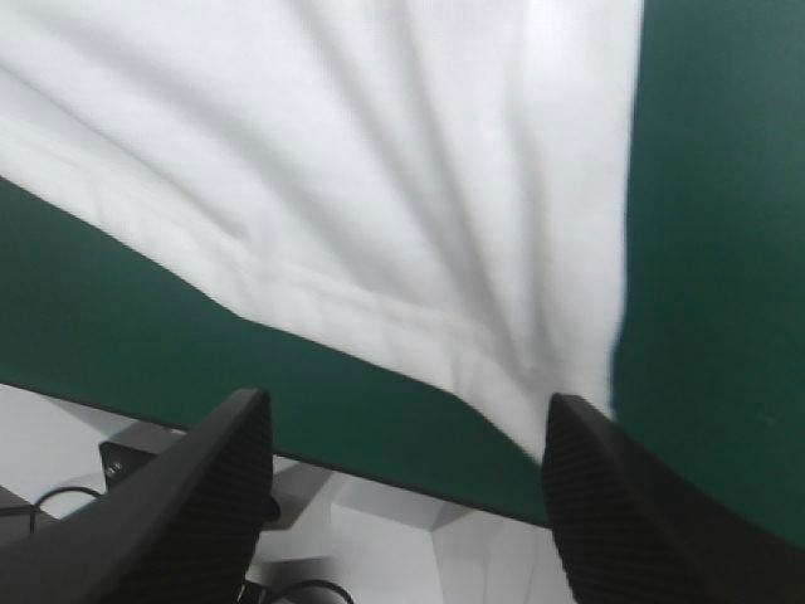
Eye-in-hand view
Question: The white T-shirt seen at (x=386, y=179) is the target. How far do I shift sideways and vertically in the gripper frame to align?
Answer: 5 mm to the left and 38 mm up

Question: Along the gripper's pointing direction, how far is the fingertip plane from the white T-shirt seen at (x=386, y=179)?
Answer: approx. 60 mm

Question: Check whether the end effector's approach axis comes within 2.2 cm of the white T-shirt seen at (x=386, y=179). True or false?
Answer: false

